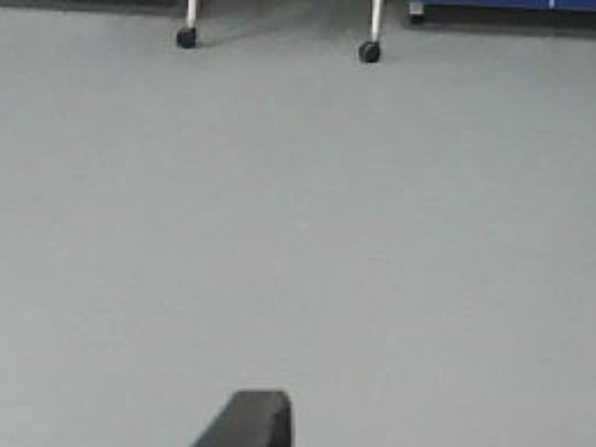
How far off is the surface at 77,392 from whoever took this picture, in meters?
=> roughly 1.823 m
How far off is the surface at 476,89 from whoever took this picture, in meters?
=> roughly 2.746 m
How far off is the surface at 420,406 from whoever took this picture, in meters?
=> roughly 1.737 m
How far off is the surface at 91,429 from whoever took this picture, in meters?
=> roughly 1.746 m
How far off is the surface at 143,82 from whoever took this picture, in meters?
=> roughly 2.858 m
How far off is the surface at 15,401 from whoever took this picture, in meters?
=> roughly 1.816 m
